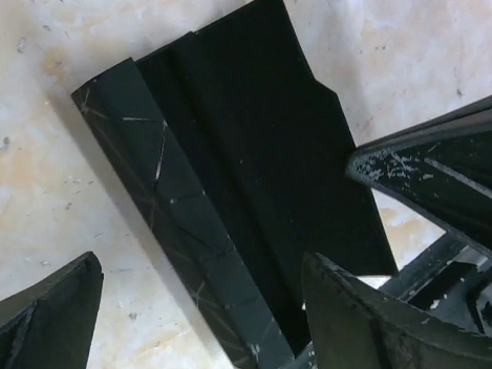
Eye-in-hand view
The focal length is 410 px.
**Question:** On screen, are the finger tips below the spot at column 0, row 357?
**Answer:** No.

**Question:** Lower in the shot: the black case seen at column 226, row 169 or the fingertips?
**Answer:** The fingertips.

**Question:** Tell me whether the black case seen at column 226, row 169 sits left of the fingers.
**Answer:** No.

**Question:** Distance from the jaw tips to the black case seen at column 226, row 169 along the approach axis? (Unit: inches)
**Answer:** 2.7 in.

